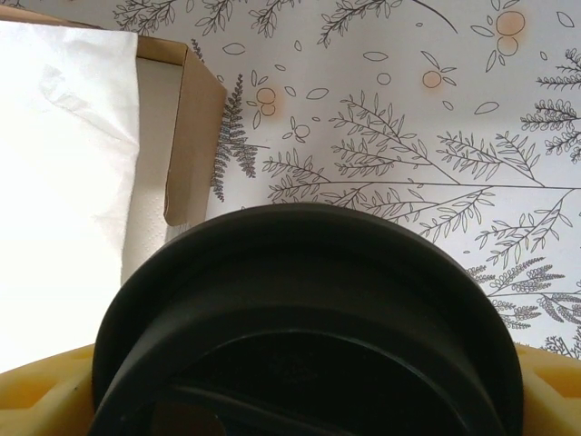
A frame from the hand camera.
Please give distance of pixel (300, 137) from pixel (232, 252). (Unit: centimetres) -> 12.2 centimeters
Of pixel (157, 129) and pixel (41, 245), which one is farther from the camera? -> pixel (41, 245)
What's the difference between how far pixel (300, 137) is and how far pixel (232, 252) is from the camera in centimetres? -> 11.2 centimeters
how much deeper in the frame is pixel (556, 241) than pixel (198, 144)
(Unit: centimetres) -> 3.0 centimeters
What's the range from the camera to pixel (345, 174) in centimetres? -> 17.4 centimeters
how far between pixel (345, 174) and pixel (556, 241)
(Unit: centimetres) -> 10.9 centimeters
